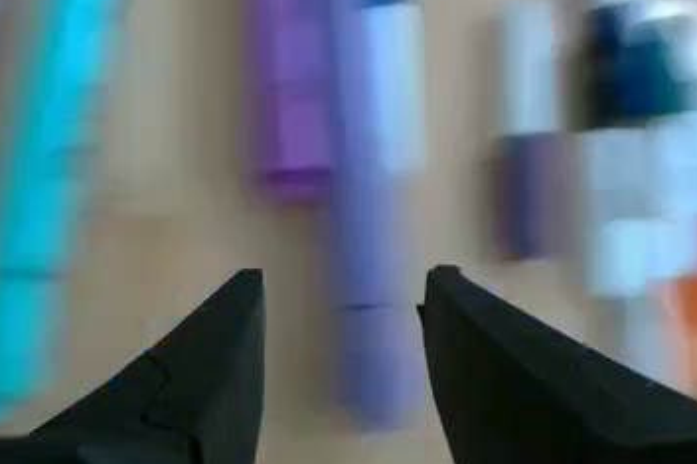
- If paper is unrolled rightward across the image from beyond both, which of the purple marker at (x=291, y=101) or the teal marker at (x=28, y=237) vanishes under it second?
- the purple marker
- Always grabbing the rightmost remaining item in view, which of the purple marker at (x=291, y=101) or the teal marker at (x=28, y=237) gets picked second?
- the teal marker
